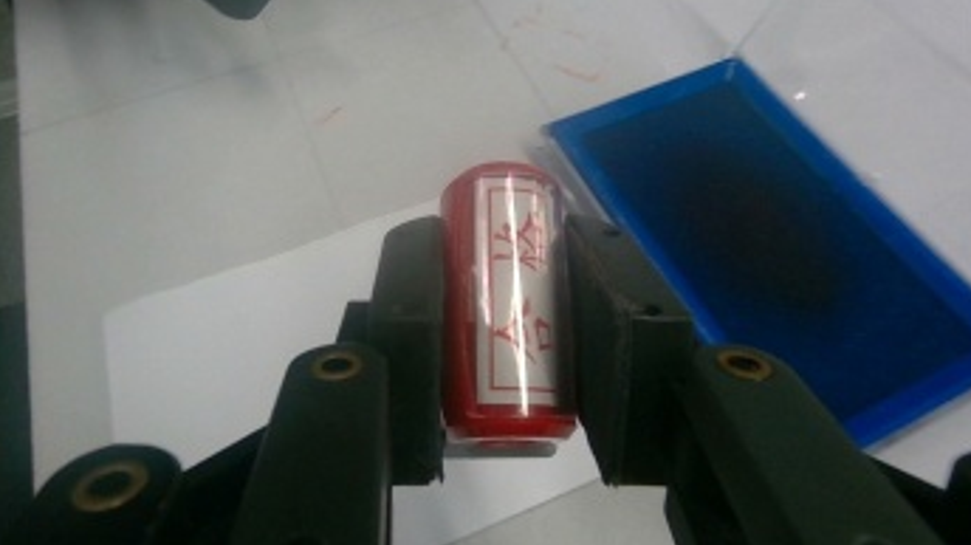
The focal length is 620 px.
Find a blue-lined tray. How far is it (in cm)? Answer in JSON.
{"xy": [808, 280], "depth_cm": 18.6}
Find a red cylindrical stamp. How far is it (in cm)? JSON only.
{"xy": [509, 393], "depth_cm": 8.0}
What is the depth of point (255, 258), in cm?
21.2
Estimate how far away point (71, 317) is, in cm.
20.1
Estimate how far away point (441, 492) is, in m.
0.170
